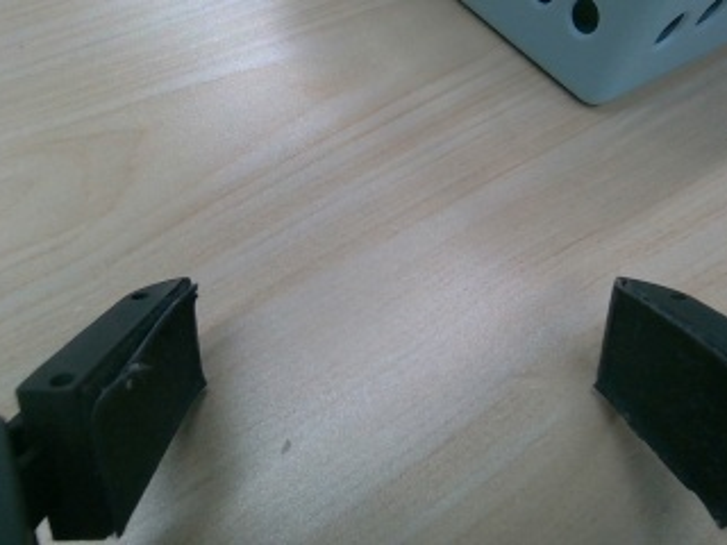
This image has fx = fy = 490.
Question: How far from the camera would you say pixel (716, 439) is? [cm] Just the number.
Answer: 7

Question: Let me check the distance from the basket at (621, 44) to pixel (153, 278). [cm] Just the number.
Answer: 16

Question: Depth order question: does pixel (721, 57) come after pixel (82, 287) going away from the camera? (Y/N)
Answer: Y

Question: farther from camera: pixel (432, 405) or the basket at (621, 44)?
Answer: basket at (621, 44)

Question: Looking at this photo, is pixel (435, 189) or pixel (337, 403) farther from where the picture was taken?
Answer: pixel (435, 189)

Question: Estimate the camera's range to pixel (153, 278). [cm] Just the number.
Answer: 14

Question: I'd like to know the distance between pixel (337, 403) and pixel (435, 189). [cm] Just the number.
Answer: 8

